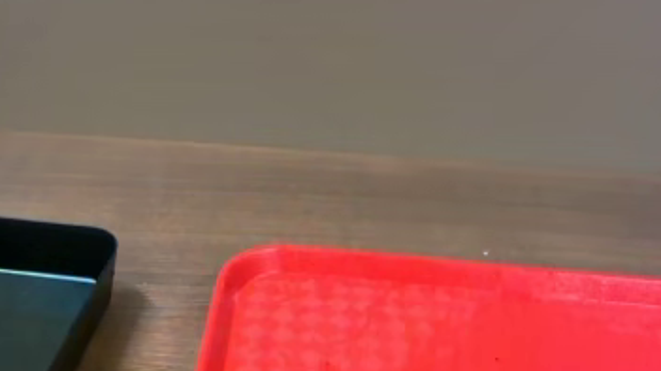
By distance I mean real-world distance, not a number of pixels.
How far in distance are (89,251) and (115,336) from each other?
2.41 inches

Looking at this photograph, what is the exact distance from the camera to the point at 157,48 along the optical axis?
1.876 ft

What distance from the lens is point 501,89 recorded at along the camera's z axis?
61.3 cm

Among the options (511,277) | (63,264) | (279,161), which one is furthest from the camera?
(279,161)

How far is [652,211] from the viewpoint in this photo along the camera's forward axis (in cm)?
57.9

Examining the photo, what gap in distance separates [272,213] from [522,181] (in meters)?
0.255

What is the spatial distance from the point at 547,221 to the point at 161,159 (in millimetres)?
348

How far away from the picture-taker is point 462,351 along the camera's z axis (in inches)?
14.66

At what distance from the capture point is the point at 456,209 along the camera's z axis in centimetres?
54.1

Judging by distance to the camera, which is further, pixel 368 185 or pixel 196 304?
pixel 368 185

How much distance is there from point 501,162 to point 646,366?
0.962 ft

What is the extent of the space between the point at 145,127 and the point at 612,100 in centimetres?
45.6

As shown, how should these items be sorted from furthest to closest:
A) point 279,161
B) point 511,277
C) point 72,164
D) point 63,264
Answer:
1. point 279,161
2. point 72,164
3. point 511,277
4. point 63,264

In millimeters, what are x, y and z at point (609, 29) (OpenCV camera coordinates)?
(249, -140, 594)

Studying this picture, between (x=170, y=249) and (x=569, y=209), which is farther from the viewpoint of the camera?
(x=569, y=209)

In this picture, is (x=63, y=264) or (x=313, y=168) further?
(x=313, y=168)

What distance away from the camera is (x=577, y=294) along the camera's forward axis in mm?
436

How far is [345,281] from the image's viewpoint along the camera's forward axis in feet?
1.377

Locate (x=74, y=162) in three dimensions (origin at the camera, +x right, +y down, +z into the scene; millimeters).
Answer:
(-237, -21, 545)

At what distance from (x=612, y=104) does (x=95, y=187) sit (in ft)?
1.615

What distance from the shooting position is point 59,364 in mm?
284

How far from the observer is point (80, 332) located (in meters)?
0.309

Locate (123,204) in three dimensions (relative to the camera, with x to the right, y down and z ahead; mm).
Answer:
(-170, 15, 487)
